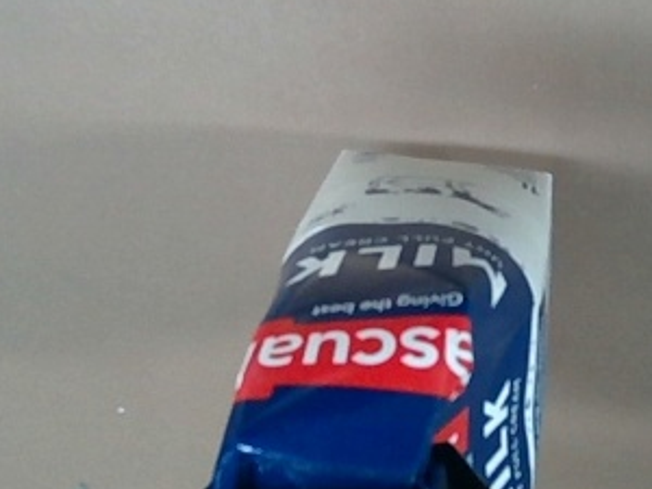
how far away is the spot at x=548, y=431 from the carton @ x=400, y=346
I need it in centimeters. The distance is about 25.9 centimetres.
Depth of the carton @ x=400, y=346 from the viewer (centimeters)? Somewhere near 14.7 centimetres.
What's the spatial distance between the spot at x=227, y=131 and the spot at x=72, y=422 (centimeters)? ~16.1 centimetres
Which is the far one, the spot at x=209, y=270 or the spot at x=344, y=257? The spot at x=209, y=270 sits farther back.
Does the spot at x=227, y=131 lie beyond 90 centimetres of the camera? Answer yes or no. No.
distance the spot at x=209, y=270 and the spot at x=357, y=209
I need it in centimeters. My estimate is 16.9 centimetres.
Please determine how far apart the spot at x=344, y=257 and the spot at x=603, y=327 are. I need it in centimeters. I'd say 21.6 centimetres.
